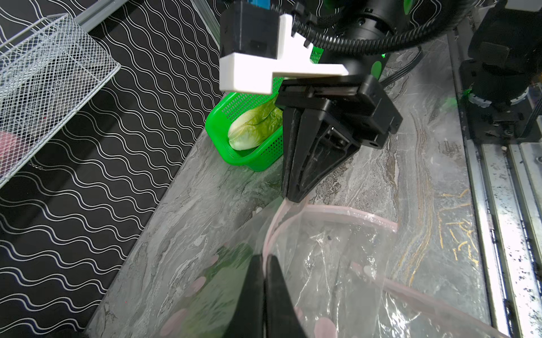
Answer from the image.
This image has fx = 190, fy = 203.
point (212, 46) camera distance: 80.0 centimeters
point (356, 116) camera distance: 14.3 centimeters
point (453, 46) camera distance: 44.0 centimeters
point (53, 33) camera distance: 34.8 centimeters
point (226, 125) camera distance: 58.2 centimeters
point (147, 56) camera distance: 59.1 centimeters
